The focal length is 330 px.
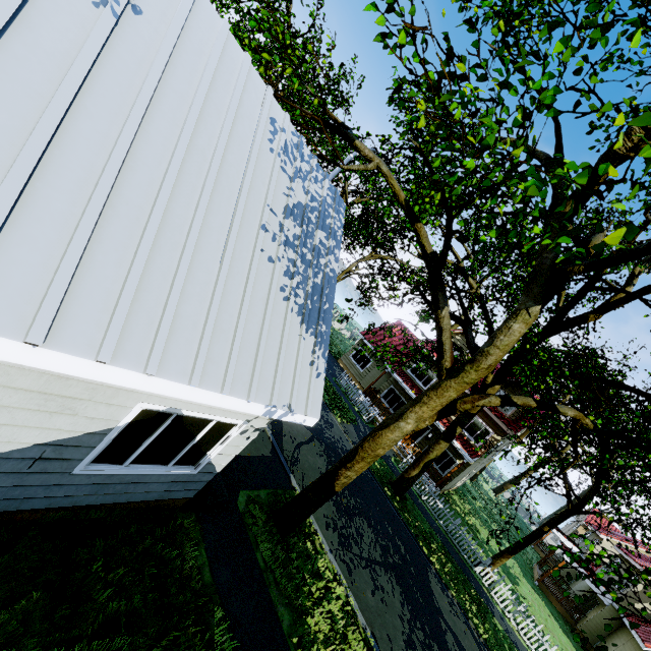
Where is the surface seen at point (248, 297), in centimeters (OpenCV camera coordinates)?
(-104, -38, 442)

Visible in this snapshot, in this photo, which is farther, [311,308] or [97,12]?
[311,308]

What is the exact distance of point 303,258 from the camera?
5781mm

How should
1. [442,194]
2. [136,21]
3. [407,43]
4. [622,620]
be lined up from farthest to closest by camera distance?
[622,620], [442,194], [407,43], [136,21]

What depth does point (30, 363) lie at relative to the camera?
2520 millimetres

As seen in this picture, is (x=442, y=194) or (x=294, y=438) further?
(x=294, y=438)

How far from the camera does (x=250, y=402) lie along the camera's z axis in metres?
4.39

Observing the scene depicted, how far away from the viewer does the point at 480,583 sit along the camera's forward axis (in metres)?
15.8

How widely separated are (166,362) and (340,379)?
872 inches

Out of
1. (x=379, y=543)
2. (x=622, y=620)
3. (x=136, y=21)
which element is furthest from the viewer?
(x=622, y=620)

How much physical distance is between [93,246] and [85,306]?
537 millimetres

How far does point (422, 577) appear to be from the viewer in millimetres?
12047

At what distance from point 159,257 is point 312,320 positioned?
2986mm

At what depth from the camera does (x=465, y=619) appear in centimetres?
1217

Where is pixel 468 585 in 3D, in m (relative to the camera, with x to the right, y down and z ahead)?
(6.37, 11.58, 14.50)

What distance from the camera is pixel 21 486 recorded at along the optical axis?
391 centimetres

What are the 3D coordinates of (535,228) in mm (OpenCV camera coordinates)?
(2179, -1008, 3377)

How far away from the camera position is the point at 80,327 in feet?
8.93

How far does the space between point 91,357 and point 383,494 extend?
15.3m

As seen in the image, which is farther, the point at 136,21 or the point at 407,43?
the point at 407,43

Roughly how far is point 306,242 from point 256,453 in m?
6.80

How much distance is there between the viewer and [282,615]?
6.31 meters

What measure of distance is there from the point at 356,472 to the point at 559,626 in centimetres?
2487
